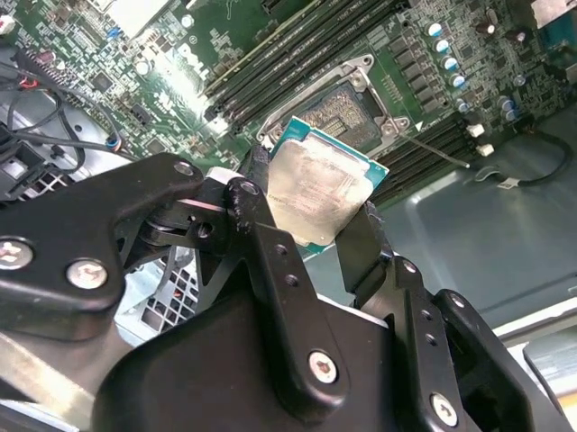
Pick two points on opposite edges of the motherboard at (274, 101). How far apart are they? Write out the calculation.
Real size ≈ 35.3 cm
Opposite edges: (97, 101), (571, 101)
Size in pixels = 571 − 97 = 474 px
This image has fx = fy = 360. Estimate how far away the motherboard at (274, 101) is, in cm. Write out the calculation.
Depth = focal length × real size ÷ size in pixels = 360 × 35.3 ÷ 474 = 26.8 cm
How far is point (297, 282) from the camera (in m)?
0.079
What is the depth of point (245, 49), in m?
0.245
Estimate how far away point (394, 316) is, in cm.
9.5
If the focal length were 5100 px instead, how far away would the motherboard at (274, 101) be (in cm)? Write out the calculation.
Depth = focal length × real size ÷ size in pixels = 5100 × 35.3 ÷ 474 = 379.8 cm
